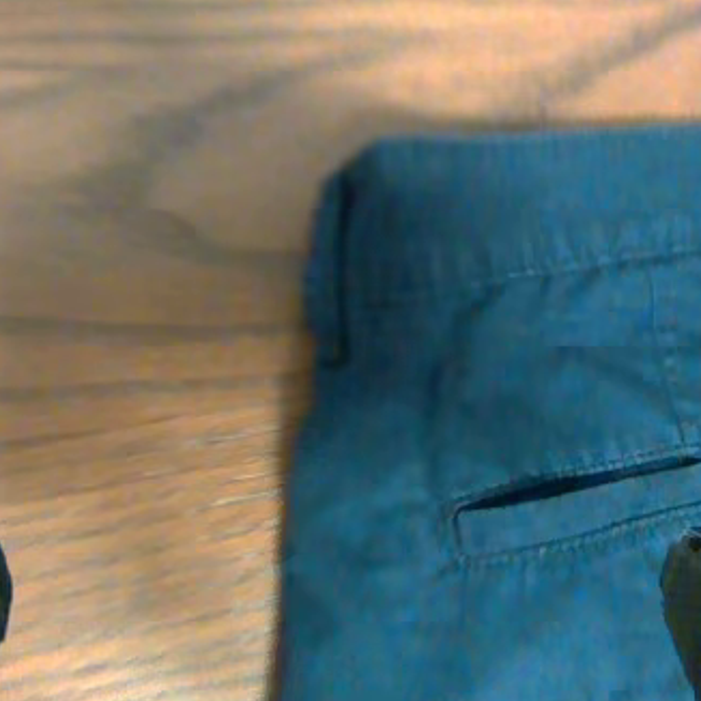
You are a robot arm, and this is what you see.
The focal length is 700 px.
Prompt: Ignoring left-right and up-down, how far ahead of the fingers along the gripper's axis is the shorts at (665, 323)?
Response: Approximately 0.112m.

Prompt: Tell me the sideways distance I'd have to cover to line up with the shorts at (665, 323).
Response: 0.096m right to line up with the shorts at (665, 323).

